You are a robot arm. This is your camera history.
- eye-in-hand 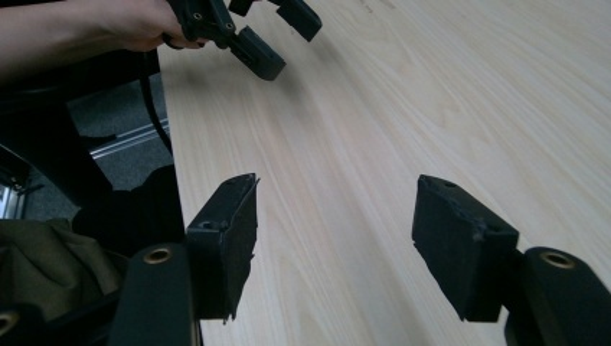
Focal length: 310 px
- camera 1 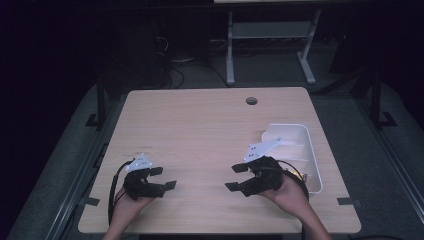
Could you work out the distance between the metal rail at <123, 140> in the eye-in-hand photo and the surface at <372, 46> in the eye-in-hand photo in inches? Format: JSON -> {"value_in": 47}
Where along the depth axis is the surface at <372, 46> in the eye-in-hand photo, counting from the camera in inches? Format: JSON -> {"value_in": 14}
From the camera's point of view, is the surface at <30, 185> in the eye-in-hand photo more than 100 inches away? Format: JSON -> {"value": false}
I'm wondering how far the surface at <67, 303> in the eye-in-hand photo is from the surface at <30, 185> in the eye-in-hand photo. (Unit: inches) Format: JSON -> {"value_in": 51}
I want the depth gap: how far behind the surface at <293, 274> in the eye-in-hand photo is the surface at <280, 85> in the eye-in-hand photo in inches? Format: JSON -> {"value_in": 4}
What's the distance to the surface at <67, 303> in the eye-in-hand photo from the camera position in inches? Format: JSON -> {"value_in": 10}
